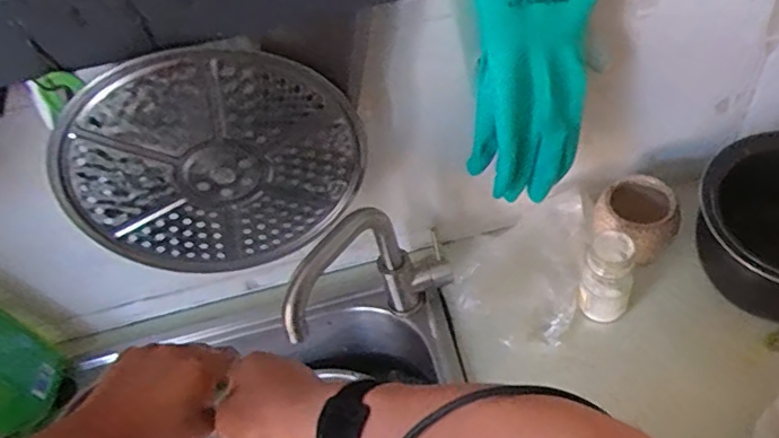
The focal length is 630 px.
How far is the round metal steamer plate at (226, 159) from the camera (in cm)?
59.6
